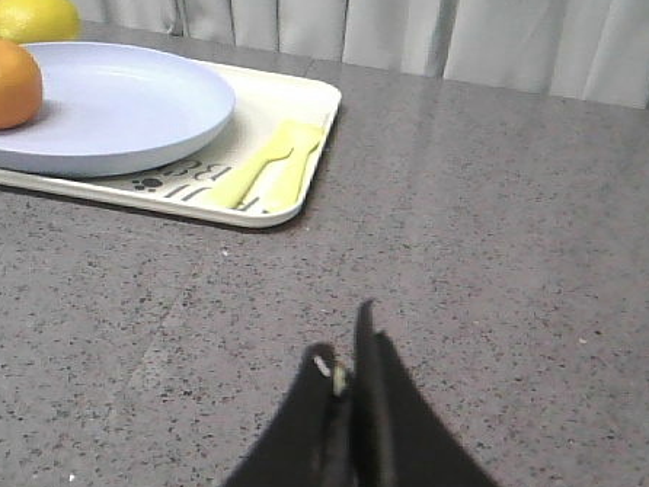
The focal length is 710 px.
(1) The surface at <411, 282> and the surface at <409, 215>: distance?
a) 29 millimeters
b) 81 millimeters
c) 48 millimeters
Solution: b
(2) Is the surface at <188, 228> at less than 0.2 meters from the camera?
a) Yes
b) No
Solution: b
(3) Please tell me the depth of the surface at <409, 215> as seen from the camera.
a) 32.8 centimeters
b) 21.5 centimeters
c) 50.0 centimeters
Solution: c
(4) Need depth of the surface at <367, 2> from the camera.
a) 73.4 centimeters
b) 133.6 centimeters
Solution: a
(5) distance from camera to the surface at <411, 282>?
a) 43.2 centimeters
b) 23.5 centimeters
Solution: a
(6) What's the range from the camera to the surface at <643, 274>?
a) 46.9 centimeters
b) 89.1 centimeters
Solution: a
